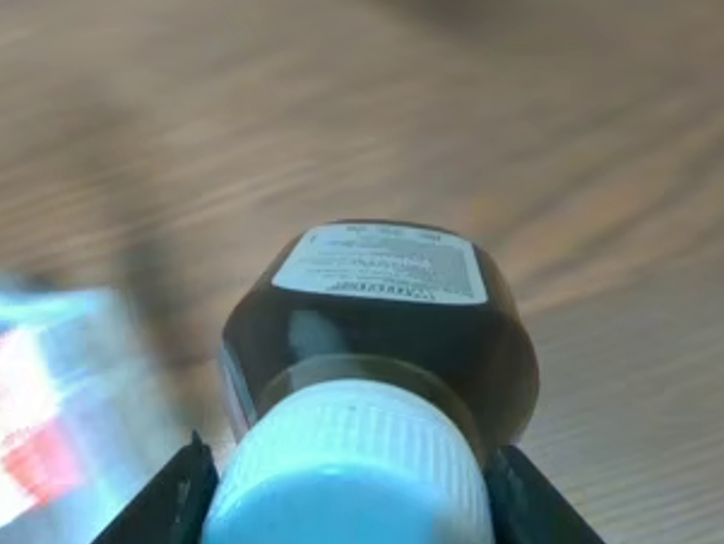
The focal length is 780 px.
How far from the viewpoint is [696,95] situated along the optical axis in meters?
0.311

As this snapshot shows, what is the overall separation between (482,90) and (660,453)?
0.540 ft

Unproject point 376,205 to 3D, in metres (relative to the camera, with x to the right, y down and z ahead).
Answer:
(0.006, -0.028, 0.329)

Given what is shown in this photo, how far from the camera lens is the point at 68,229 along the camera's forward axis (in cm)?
34.3

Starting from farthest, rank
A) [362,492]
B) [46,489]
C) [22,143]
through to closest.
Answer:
[22,143]
[46,489]
[362,492]

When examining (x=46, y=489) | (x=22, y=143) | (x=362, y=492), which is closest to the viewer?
(x=362, y=492)

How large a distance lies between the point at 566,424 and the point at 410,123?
14.0 cm

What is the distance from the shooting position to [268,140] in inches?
13.07

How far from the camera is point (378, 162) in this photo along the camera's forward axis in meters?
0.327

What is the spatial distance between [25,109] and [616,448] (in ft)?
0.961

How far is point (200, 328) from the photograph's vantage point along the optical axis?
340 mm

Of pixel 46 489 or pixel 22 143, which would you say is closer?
pixel 46 489

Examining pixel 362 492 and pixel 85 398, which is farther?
pixel 85 398

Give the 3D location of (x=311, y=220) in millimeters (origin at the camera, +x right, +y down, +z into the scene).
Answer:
(-22, -22, 332)

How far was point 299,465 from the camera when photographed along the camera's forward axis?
0.077 metres

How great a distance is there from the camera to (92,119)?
33.9 cm

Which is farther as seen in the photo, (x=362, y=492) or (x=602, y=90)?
(x=602, y=90)

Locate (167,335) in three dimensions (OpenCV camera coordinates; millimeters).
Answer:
(-85, 27, 342)

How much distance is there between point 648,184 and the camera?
0.315m

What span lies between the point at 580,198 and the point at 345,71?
0.111 m

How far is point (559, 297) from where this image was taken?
0.322 metres

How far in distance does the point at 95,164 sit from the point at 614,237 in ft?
0.735
